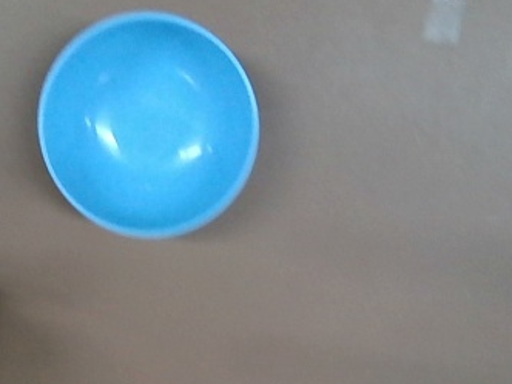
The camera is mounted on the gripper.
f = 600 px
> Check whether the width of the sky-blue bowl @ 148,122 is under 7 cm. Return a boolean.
false
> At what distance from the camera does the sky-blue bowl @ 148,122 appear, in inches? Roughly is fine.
16 in
